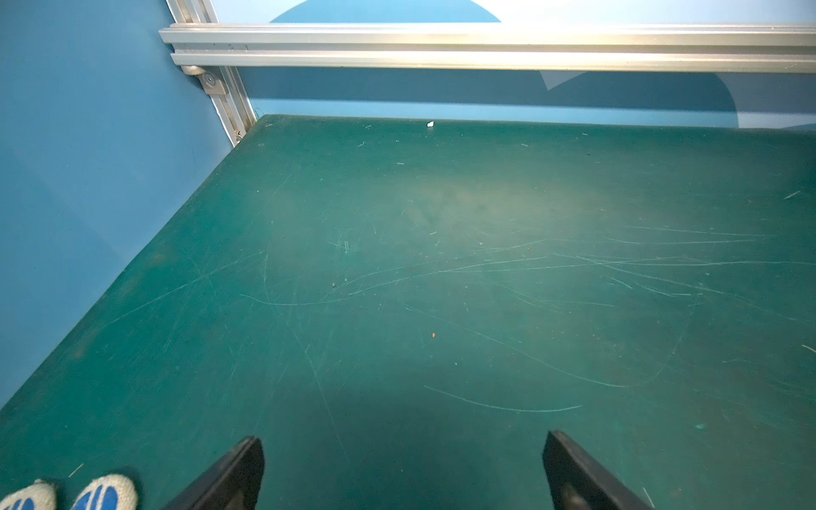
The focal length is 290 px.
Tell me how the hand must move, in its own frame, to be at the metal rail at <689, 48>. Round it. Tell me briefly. 0.26 m right, 0.14 m up and 0.26 m forward from the fingertips.
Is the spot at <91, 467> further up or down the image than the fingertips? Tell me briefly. In the image, the spot at <91, 467> appears further down.
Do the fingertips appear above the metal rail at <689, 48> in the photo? No.
